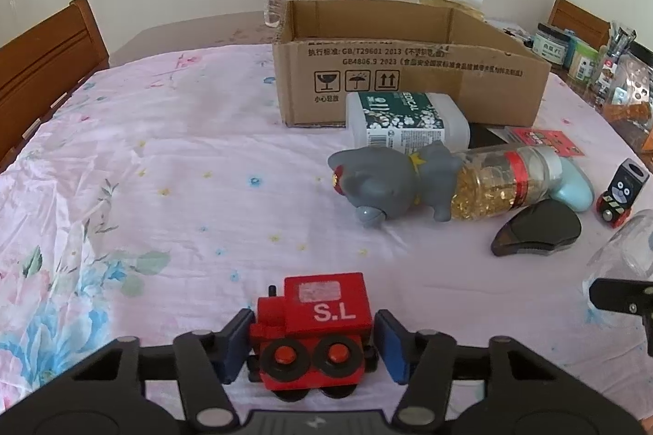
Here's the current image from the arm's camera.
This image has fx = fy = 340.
**How wide is the red toy train near column 310, row 336, for grasping purposes? (Unit: mm) Roughly is fine.**
Roughly 47 millimeters

**Can you tell me whether the red toy train near column 310, row 336 or the grey elephant toy is closer to the camera?**
The red toy train

